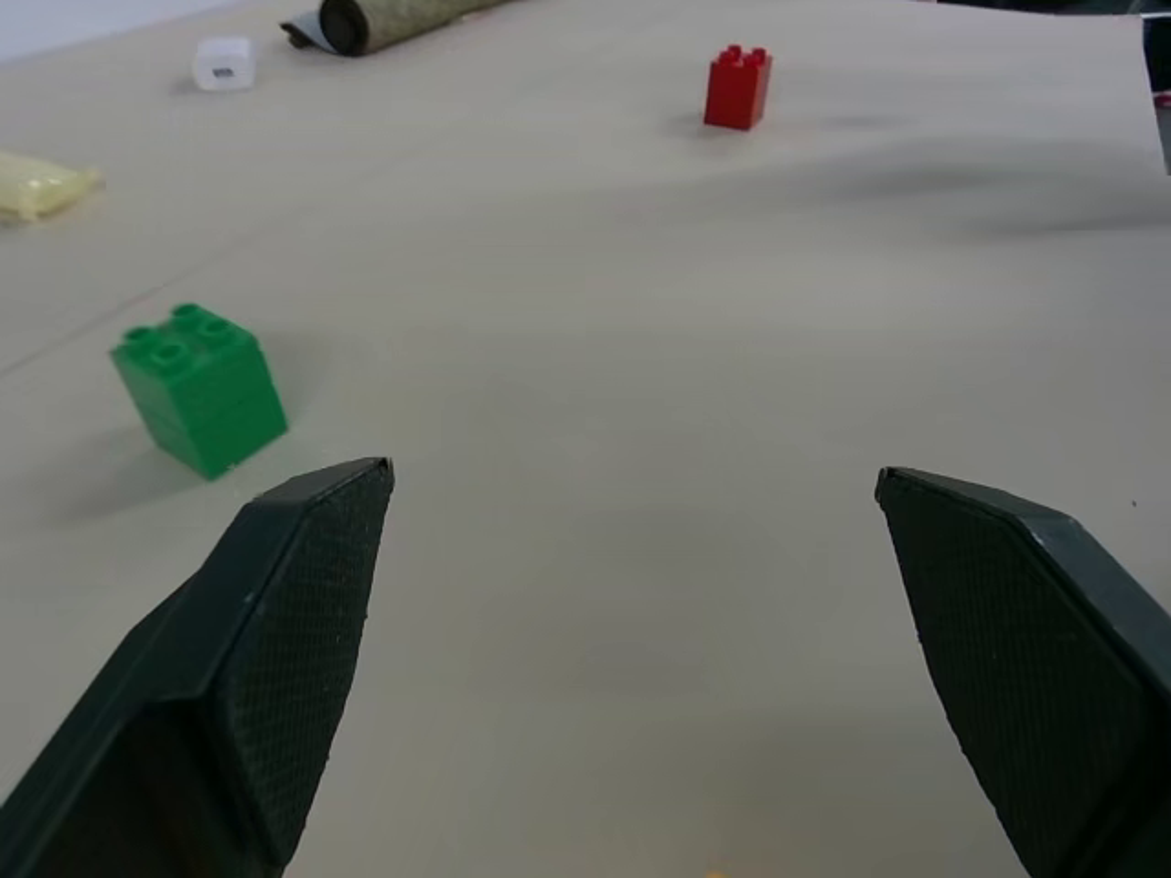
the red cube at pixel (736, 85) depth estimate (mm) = 429
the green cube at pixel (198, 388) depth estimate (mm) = 207
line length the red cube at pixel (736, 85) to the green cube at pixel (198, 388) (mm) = 359
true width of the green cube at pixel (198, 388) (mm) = 44
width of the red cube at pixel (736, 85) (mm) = 34
